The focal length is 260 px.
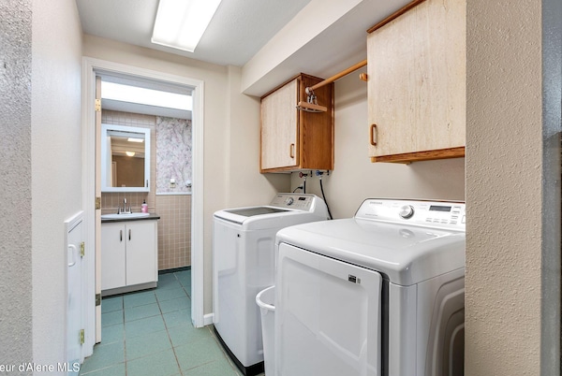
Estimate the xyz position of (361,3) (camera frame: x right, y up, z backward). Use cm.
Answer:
(37, 85, -119)

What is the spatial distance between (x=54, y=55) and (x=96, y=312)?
6.02 feet

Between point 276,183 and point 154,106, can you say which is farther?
point 154,106

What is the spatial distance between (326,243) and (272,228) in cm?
86

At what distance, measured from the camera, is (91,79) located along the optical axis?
6.22 feet

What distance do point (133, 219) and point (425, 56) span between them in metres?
3.08

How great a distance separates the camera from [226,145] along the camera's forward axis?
2398 millimetres

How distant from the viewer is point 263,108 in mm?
2458

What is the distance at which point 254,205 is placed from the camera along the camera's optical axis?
2.49 meters

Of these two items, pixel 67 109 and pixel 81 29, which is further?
pixel 81 29

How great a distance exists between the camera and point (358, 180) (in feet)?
6.24

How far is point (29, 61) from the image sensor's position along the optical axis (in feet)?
2.34

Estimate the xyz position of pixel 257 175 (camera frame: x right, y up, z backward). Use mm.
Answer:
(-229, 122, -2507)

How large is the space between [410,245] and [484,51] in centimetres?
57

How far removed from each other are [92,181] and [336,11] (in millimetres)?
1975

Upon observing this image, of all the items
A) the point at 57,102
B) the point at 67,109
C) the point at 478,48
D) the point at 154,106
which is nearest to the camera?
the point at 478,48

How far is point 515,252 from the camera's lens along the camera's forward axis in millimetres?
555

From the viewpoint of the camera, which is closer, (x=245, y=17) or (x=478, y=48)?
(x=478, y=48)

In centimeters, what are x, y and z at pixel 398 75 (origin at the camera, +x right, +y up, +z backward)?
(56, 54, -124)

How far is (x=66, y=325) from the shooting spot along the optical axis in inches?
48.6

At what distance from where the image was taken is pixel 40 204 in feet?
2.74

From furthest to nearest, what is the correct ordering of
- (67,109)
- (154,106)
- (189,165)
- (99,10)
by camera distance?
(189,165) > (154,106) > (99,10) > (67,109)

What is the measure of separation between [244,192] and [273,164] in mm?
421
